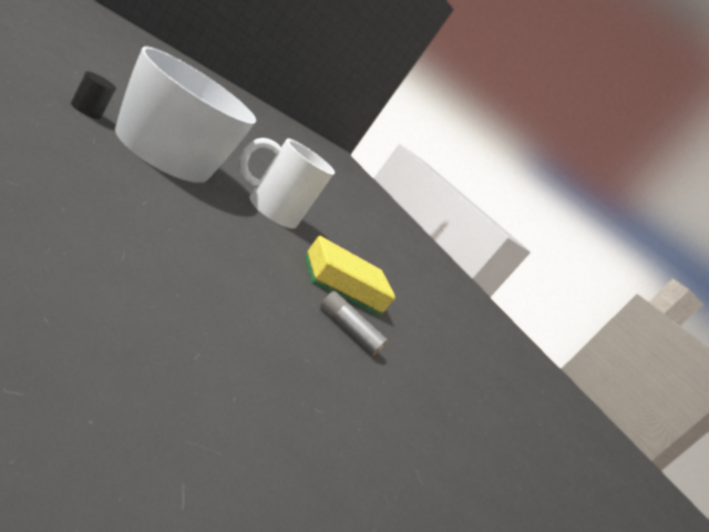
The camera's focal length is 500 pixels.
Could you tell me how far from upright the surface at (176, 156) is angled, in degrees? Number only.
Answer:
10
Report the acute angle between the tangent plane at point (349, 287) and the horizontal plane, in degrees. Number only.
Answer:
89
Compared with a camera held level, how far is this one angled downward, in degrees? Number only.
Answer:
17
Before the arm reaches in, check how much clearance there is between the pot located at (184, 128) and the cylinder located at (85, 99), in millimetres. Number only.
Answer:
10
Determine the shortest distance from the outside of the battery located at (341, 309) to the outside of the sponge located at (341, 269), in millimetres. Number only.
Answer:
32
